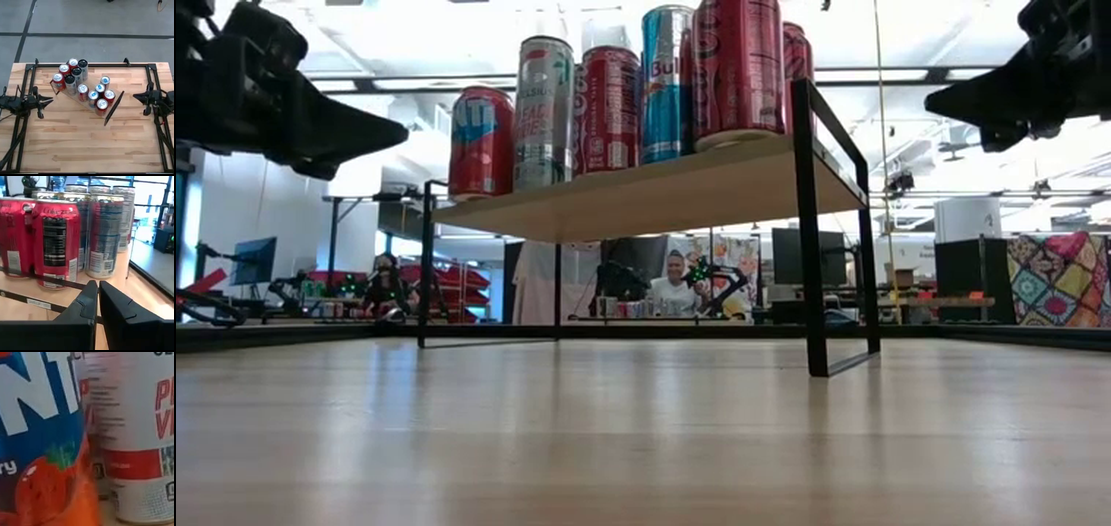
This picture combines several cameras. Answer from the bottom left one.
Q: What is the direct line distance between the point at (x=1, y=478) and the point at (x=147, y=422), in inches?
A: 3.0 inches.
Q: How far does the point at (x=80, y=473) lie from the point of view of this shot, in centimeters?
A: 16.1 centimeters.
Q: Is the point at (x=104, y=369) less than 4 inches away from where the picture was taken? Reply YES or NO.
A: NO.
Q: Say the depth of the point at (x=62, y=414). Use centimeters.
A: 15.0 centimeters.
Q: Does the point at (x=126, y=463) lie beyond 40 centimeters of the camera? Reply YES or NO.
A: NO.
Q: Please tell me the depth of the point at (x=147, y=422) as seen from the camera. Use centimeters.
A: 18.5 centimeters.
